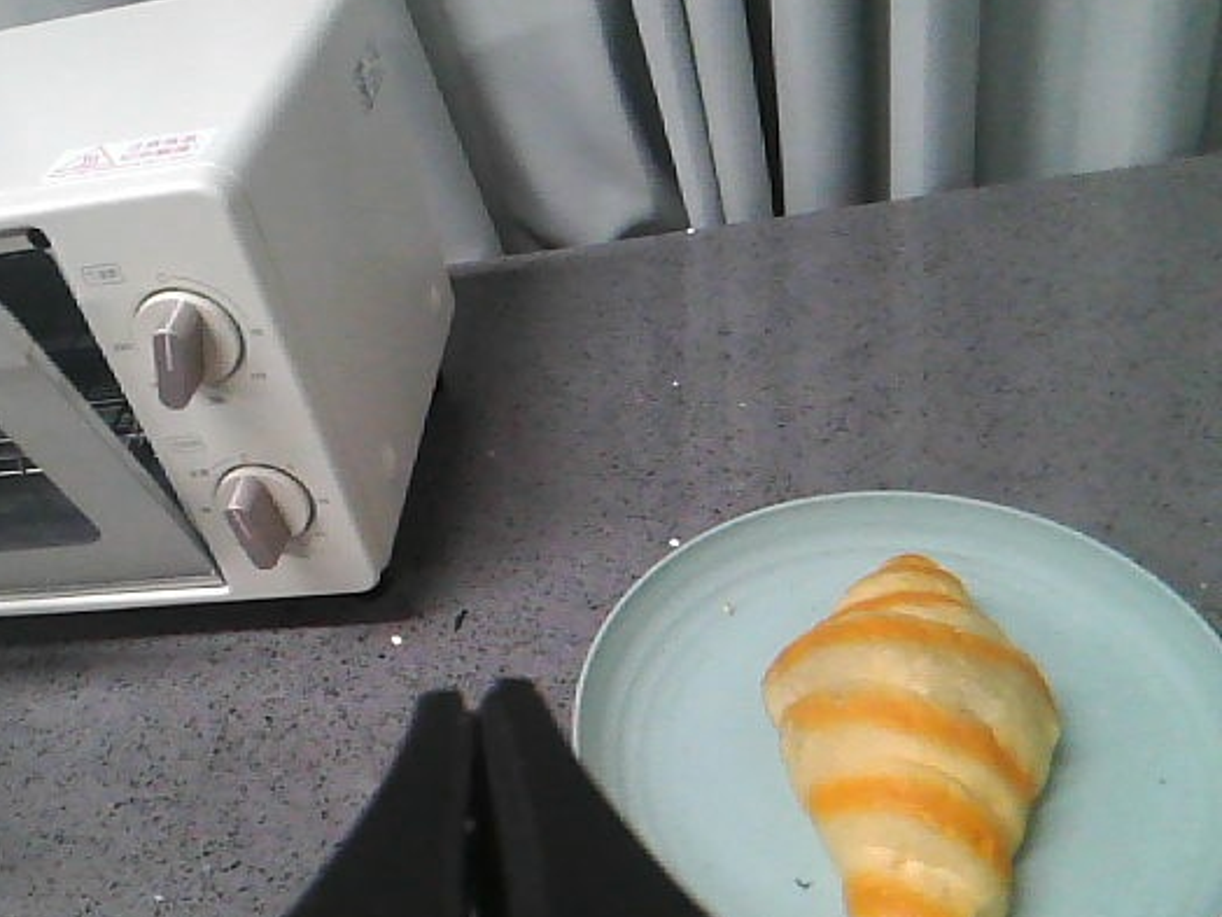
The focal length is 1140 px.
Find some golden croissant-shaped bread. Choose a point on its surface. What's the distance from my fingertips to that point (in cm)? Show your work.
Where the fingertips would meet: at (491, 770), depth ~ 11.7 cm
Golden croissant-shaped bread: at (919, 724), depth ~ 32.8 cm
Ahead = object depth - fingertip depth = 32.8 - 11.7 = 21.1 cm
Right of the fingertips ~ 12.3 cm
Down from the fingertips ~ 4.3 cm
Straight-line distance = sqrt(ahead**2 + right**2 + down**2) = sqrt(21.1**2 + 12.3**2 + 4.3**2) = 24.8 cm
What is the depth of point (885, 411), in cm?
50.7
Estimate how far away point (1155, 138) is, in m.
0.618
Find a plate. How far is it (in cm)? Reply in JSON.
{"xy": [1120, 857], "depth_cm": 32.9}
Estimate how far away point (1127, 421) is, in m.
0.468
